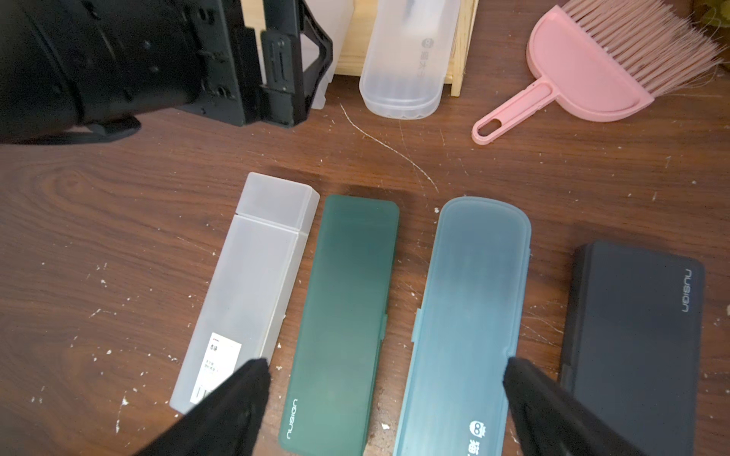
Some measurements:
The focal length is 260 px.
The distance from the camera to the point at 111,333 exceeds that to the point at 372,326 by 7.2 cm.
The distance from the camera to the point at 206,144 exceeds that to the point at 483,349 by 11.9 cm.
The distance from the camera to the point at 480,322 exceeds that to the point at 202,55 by 6.3 cm.
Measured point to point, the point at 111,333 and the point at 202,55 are 31.4 cm apart.
